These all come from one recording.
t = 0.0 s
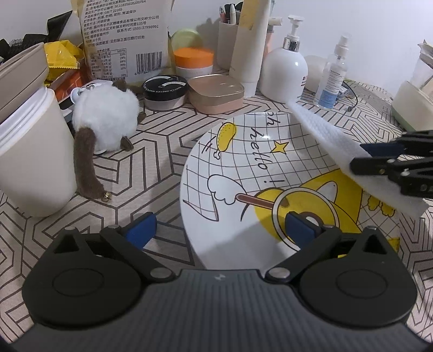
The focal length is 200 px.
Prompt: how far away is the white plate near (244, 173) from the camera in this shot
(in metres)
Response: 0.185 m.

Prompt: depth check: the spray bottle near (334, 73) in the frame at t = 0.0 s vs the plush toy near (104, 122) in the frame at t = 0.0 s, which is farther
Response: The spray bottle.

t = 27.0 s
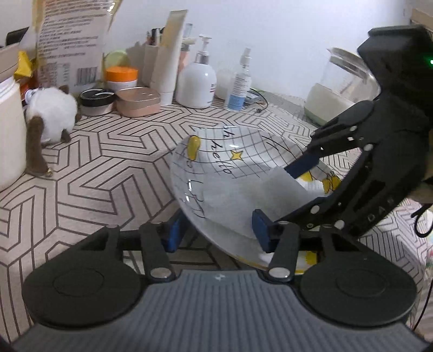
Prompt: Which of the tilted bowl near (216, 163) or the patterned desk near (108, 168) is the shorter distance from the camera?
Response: The patterned desk.

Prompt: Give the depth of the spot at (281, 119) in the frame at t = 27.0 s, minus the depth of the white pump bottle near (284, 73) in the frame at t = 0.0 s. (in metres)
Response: 0.192 m.

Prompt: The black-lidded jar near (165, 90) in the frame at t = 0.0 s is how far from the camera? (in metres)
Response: 0.243 m.

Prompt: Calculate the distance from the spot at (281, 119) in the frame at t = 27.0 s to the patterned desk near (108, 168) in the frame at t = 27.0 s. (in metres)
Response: 0.397 m.

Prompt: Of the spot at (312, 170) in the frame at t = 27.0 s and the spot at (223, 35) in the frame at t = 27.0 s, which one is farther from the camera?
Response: The spot at (223, 35) in the frame at t = 27.0 s.

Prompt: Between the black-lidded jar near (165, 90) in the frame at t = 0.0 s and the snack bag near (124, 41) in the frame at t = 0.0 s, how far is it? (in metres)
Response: 0.100 m.

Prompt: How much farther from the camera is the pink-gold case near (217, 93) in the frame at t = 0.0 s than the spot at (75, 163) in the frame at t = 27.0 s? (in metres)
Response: 0.065 m.

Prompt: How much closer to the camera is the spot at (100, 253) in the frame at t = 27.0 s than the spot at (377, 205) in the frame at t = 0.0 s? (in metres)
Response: 0.093 m.

